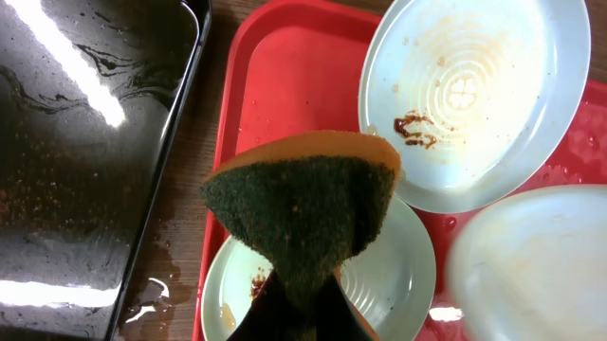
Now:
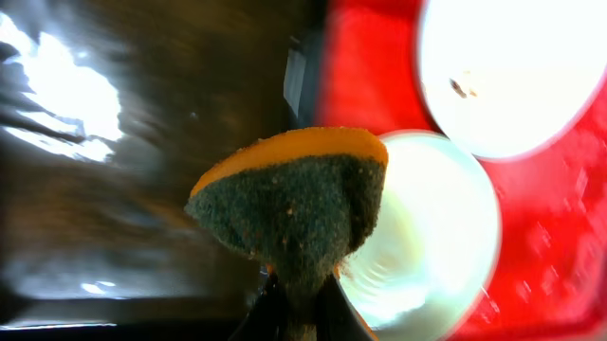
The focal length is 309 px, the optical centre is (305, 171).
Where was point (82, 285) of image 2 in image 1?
out of view
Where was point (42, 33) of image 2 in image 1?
out of view
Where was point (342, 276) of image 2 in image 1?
hidden
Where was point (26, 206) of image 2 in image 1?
out of view
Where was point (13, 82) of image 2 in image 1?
out of view
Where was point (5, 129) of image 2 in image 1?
out of view
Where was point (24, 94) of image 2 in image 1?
out of view
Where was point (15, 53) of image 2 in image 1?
out of view
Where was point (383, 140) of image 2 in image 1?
hidden
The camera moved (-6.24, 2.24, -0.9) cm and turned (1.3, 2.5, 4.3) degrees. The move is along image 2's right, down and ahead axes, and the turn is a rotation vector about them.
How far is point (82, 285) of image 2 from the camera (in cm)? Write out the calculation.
Same point in image 1: out of view, so can't triangulate
Estimated depth ≈ 19.4 cm
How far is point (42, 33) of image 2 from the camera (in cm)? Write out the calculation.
Same point in image 1: out of view, so can't triangulate
Estimated depth ≈ 16.9 cm
